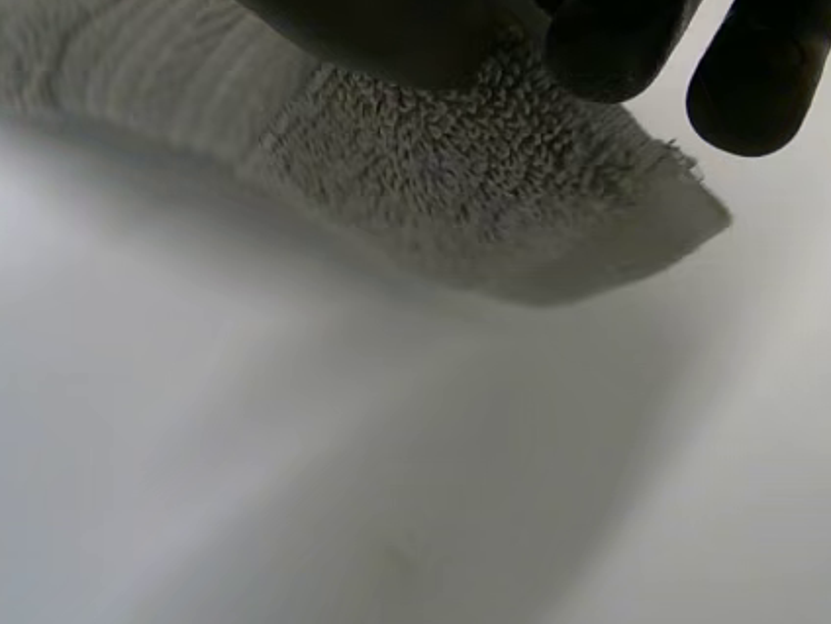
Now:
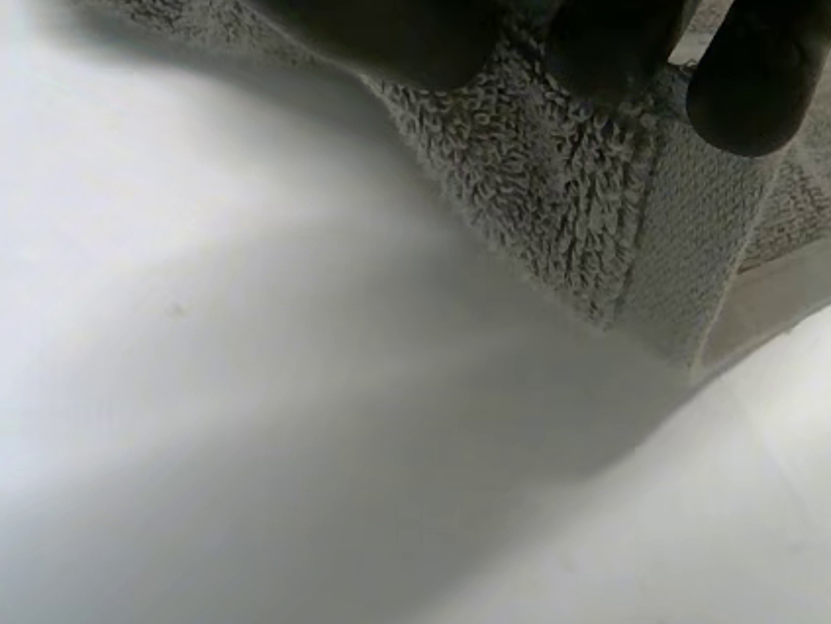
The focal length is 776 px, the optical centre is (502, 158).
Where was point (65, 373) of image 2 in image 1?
out of view
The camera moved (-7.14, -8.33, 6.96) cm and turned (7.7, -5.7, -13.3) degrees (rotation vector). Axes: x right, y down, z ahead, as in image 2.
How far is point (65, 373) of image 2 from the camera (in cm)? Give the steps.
In image 1: out of view, so can't triangulate
Depth by eye ≈ 14.6 cm
